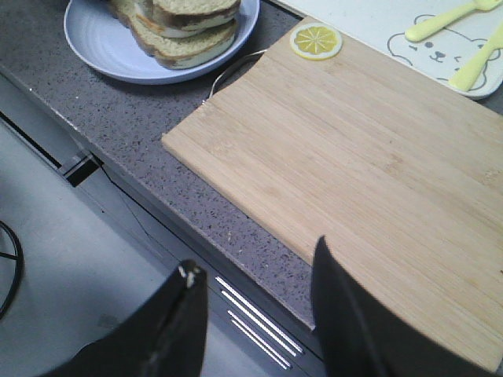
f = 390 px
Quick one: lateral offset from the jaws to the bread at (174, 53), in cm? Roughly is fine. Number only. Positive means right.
-9
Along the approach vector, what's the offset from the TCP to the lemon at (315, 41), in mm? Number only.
362
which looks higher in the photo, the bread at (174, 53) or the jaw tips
the bread at (174, 53)
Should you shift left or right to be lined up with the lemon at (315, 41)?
right
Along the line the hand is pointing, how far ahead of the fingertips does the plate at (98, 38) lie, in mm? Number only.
392
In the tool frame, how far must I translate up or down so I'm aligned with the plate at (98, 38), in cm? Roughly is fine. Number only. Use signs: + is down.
-6
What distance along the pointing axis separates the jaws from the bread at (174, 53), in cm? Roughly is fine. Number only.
35
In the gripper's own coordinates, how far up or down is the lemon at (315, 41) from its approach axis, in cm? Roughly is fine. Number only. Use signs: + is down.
-6
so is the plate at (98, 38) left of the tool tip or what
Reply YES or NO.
YES
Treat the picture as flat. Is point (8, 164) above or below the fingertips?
above
